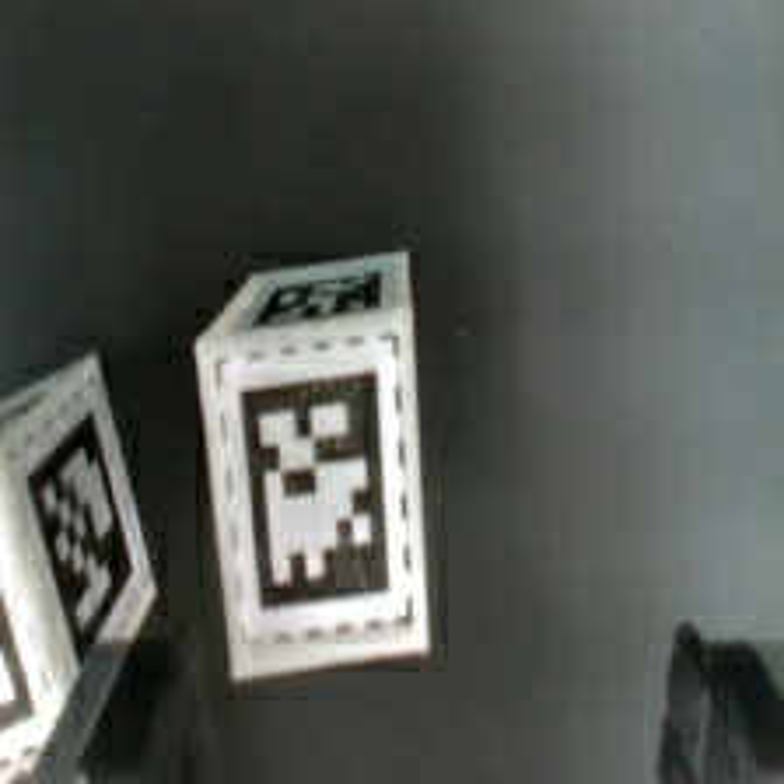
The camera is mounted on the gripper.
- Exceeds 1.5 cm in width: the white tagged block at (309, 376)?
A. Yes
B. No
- A.
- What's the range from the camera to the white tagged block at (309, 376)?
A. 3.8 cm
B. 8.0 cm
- B.
